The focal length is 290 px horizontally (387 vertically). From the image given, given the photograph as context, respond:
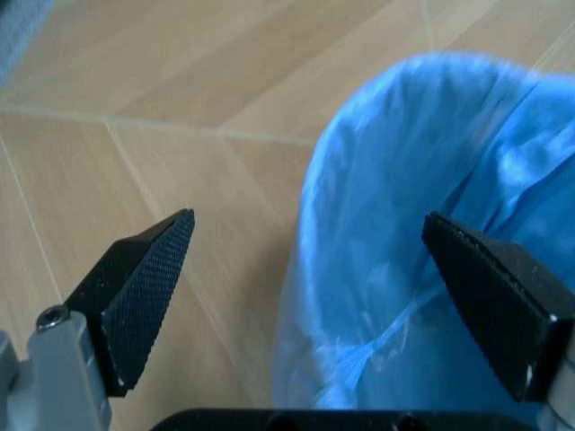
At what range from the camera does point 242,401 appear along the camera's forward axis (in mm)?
331

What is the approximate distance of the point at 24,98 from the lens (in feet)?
1.598

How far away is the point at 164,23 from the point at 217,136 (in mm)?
245

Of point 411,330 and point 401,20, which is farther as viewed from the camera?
point 401,20

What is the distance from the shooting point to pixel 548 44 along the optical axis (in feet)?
1.881

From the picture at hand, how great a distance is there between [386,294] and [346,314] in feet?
0.173

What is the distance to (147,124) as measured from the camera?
471 millimetres

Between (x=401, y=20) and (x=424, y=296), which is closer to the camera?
(x=424, y=296)

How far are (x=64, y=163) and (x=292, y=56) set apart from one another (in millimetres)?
402

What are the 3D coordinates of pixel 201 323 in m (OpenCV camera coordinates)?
(-0.104, 0.100, 0.361)

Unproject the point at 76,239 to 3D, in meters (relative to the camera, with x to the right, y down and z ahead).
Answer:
(-0.288, 0.023, 0.396)

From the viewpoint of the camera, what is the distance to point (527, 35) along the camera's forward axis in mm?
583

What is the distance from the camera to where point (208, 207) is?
0.420 metres

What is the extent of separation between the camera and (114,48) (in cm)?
53.4

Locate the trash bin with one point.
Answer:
(382, 224)

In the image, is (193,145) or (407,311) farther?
(193,145)

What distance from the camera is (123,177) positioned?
0.435 m

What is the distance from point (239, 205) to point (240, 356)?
15.9cm
